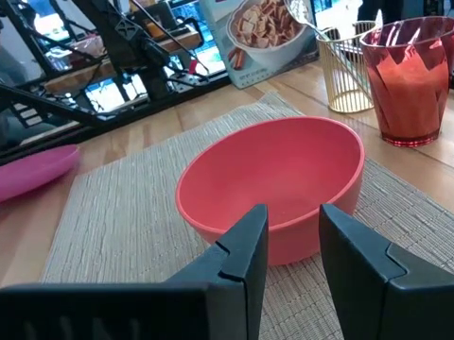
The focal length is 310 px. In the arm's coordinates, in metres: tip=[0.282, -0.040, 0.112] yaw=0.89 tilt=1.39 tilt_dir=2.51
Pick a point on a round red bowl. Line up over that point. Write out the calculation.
Round red bowl: pixel (272, 184)
Where the gripper would land: below the image
Offset right in the image ~ -0.034 m
Offset up in the image ~ 0.166 m
Image right, in the arm's axes = (cos(yaw), sin(yaw)) = (cos(0.89), sin(0.89)) = (0.629, 0.777)
Image up, in the arm's axes = (-sin(yaw), cos(yaw)) = (-0.777, 0.629)
Move = offset right * image right + offset up * image up = -0.034 * (0.629, 0.777) + 0.166 * (-0.777, 0.629) = (-0.150, 0.078) m
New position = tip + move = (0.282, -0.040) + (-0.150, 0.078) = (0.132, 0.038) m
Length of the move = sqrt((-0.150)**2 + 0.078**2) = 0.169 m
Lined up before moving (within 0.02 m)? 0.169 >= 0.02, so no
